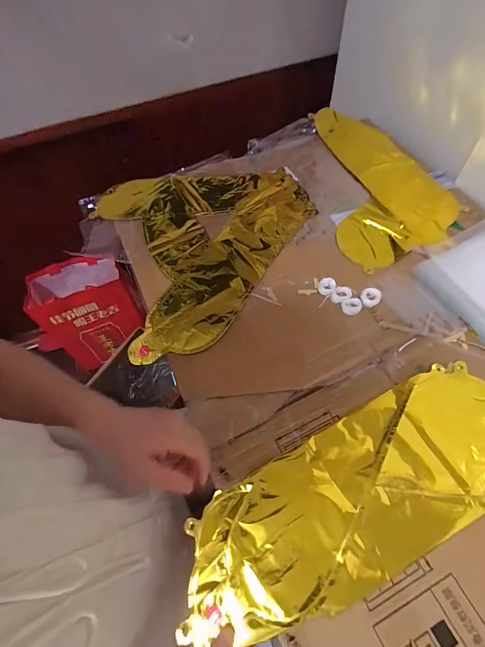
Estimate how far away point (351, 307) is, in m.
0.455
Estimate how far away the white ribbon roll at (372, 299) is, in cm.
46.6
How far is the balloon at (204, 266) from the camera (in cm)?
55.4
